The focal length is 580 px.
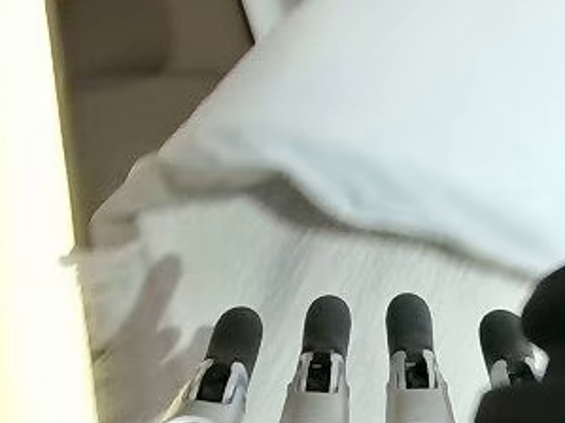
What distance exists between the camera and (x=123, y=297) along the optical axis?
1.367 feet

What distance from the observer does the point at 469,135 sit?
34.8 centimetres

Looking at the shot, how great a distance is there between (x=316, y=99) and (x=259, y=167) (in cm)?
5.6

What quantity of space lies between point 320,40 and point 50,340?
0.397 m

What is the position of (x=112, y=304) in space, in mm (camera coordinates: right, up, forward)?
(-114, -62, 419)

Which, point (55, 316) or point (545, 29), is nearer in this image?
point (545, 29)

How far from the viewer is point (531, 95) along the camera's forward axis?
1.205ft

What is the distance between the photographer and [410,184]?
1.104 ft

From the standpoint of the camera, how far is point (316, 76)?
1.213 ft

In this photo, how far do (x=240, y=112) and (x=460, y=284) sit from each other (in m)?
0.178

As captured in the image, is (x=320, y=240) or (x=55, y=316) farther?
(x=55, y=316)

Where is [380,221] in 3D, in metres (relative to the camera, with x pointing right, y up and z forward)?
(0.060, -0.006, 0.347)

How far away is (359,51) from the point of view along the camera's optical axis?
0.377 m

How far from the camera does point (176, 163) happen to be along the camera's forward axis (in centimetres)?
38.9

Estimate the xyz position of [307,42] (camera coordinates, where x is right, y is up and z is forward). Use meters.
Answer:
(0.017, 0.116, 0.385)

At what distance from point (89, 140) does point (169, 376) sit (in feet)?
0.695

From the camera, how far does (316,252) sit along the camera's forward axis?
1.304 ft

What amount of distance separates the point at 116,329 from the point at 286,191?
14.6 centimetres

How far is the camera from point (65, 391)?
0.583m

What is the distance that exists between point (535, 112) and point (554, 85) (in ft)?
0.104

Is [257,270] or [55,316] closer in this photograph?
[257,270]
